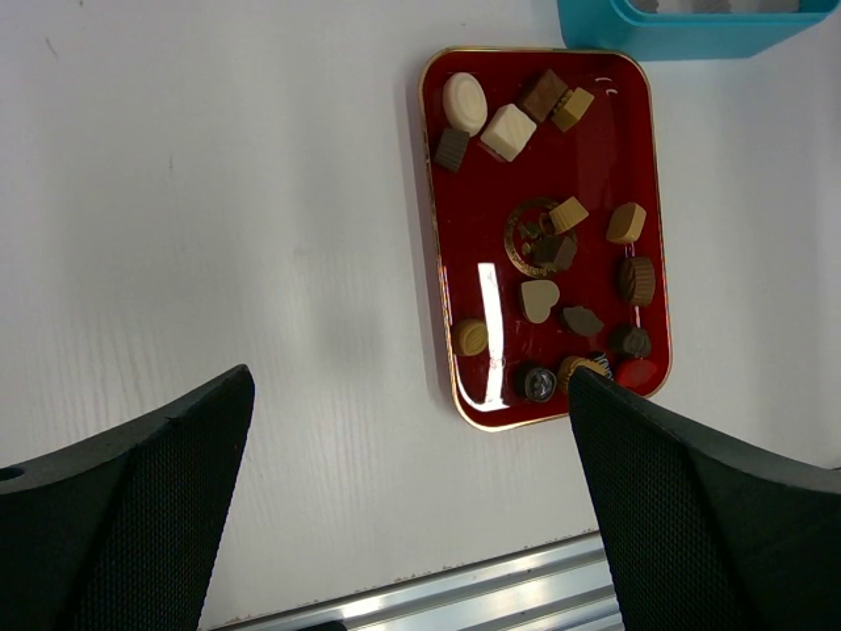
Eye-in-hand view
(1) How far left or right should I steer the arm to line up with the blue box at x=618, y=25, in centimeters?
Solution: Measured sideways from the fingers, the position of the blue box at x=618, y=25 is 12.6 centimetres to the right.
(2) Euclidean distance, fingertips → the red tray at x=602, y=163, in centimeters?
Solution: The straight-line distance between the gripper tips and the red tray at x=602, y=163 is 27.9 centimetres.
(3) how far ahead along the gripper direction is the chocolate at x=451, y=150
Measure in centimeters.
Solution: The gripper's remaining advance to be level with the chocolate at x=451, y=150 is 20.0 centimetres.
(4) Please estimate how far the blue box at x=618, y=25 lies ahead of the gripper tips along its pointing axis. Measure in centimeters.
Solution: The along-axis distance from the fingertips to the blue box at x=618, y=25 works out to 25.7 centimetres.
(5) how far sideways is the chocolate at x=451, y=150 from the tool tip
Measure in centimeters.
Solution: Compared with the fingertips, the chocolate at x=451, y=150 sits off to the side by 2.3 centimetres to the right.
